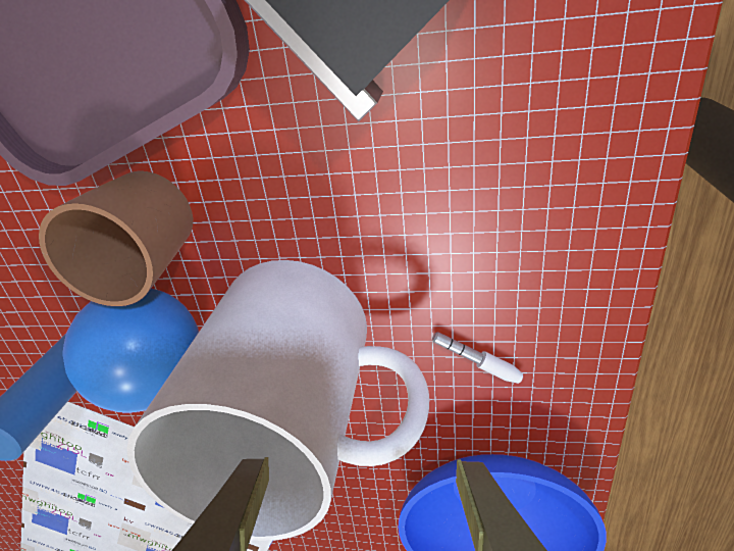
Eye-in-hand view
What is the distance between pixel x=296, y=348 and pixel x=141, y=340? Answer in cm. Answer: 8
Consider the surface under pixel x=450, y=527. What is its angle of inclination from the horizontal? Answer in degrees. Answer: 38
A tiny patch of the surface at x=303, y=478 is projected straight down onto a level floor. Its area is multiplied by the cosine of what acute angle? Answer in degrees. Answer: 90
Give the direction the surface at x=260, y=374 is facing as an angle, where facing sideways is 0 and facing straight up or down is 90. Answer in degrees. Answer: 0
